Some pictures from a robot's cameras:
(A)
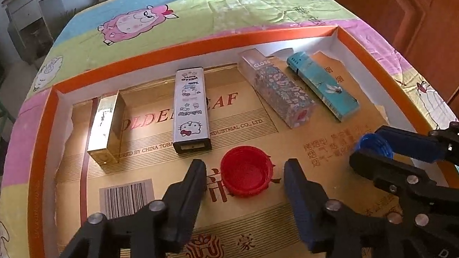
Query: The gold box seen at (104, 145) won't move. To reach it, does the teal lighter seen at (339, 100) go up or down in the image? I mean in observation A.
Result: Down.
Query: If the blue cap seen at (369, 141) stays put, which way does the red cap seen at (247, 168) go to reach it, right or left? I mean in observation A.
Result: Right.
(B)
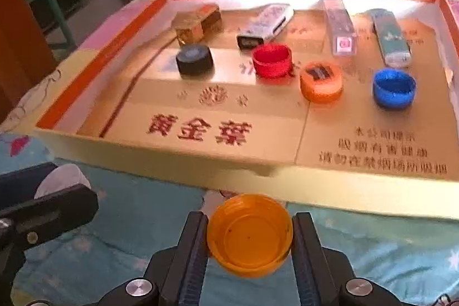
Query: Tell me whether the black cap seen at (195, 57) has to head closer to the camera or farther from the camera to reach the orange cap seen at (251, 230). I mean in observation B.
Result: Closer.
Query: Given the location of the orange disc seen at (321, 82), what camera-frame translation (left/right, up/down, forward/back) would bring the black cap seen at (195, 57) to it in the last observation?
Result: 4 inches right, then 1 inch down, then 2 inches back.
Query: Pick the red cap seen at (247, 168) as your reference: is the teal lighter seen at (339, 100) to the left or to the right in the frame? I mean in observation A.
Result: Right.
